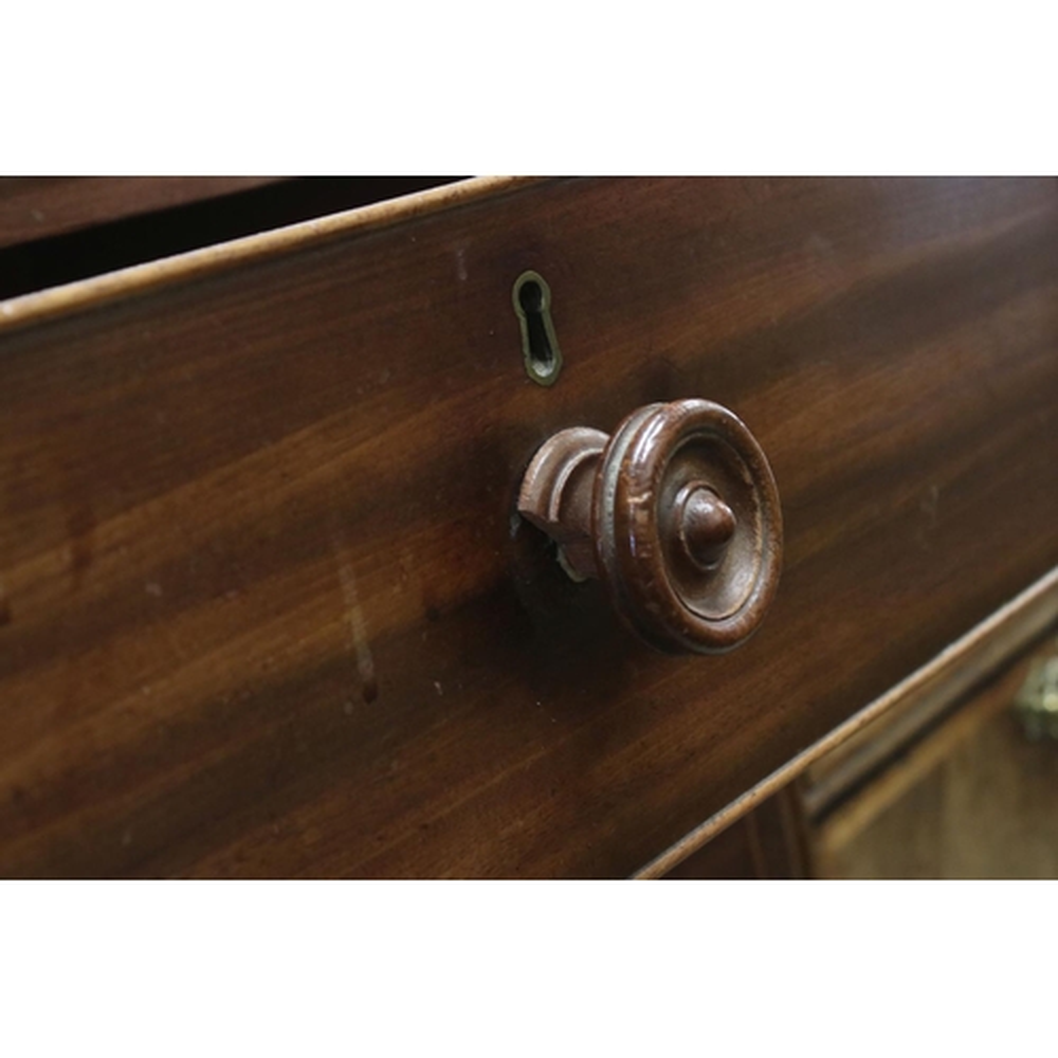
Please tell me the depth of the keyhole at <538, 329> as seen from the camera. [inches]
19.2 inches
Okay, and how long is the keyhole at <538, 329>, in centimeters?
2.6 centimeters
